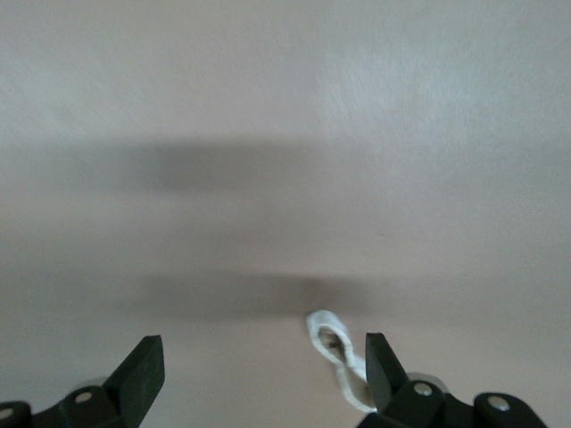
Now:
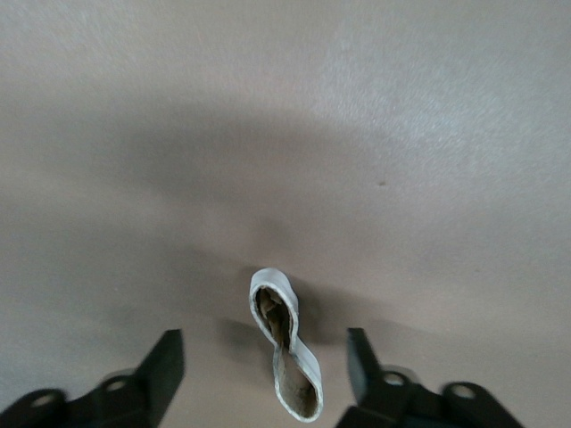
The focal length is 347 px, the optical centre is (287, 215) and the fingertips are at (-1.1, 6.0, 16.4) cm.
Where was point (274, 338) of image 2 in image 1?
[338, 358]
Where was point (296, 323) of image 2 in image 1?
[350, 345]
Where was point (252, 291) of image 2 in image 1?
[313, 330]
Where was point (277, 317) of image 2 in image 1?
[336, 343]
